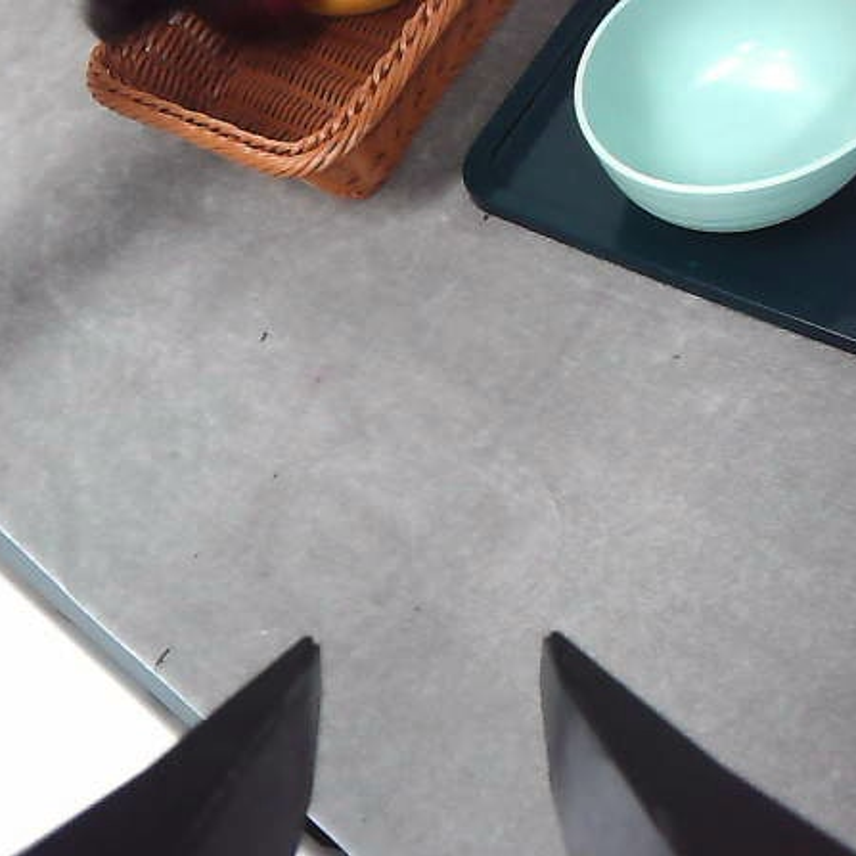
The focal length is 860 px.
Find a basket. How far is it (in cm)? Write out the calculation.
Position in the image: (299, 87)
Edges: (96, 99), (439, 99)
Size in pixels = 439 - 96 = 343 px
True size ≈ 17.7 cm
Distance from the camera = focal length × true size / size in pixels = 860 × 17.7 / 343 = 44.4 cm
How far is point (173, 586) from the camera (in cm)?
38.7
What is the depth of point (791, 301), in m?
0.335
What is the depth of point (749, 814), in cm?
7.6
